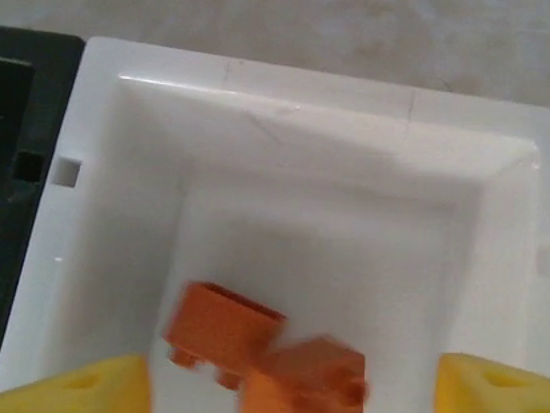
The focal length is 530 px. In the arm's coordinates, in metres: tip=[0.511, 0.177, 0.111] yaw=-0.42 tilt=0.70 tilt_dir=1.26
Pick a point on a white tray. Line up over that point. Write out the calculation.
White tray: pixel (317, 110)
Going straight down, the gripper lands at: (309, 356)
Gap right in the image ≈ 0.004 m
Gap up in the image ≈ 0.059 m
Image right, in the arm's axes = (cos(yaw), sin(yaw)) = (cos(-0.42), sin(-0.42)) = (0.913, -0.408)
Image up, in the arm's axes = (-sin(yaw), cos(yaw)) = (0.408, 0.913)
Move = gap right · image right + gap up · image up = 0.004 · (0.913, -0.408) + 0.059 · (0.408, 0.913) = (0.028, 0.052) m
Goal = tip + move = (0.511, 0.177) + (0.028, 0.052) = (0.539, 0.229) m
Distance to move = √(0.028² + 0.052²) = 0.059 m
Lined up before the move (within 0.02 m)? 0.059 ≥ 0.02, so no
